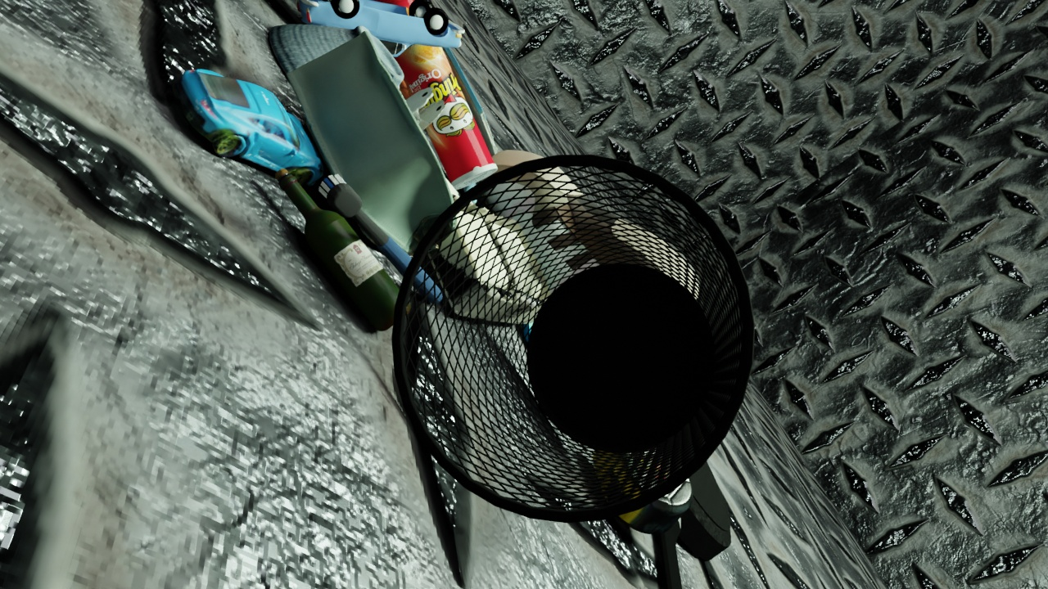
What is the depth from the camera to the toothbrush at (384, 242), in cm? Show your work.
Edge pixels: (323, 179), (442, 299)
Actual size parallel to the image plane ≈ 10.1 cm
Size in pixels = √((442 - 323)² + (299 - 179)²) = 169 px
Focal length ≈ 750 px
Depth = focal length × actual size / size in pixels = 750 × 10.1 / 169 = 44.8 cm
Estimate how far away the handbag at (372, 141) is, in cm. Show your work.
Edge pixels: (324, 54), (415, 249)
Actual size parallel to the image plane ≈ 14.5 cm
Size in pixels = √((415 - 324)² + (249 - 54)²) = 215 px
Depth = focal length × actual size / size in pixels = 750 × 14.5 / 215 = 50.6 cm
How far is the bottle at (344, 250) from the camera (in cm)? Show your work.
Edge pixels: (275, 173), (394, 318)
Actual size parallel to the image plane ≈ 10.5 cm
Size in pixels = √((394 - 275)² + (318 - 173)²) = 188 px
Depth = focal length × actual size / size in pixels = 750 × 10.5 / 188 = 41.9 cm
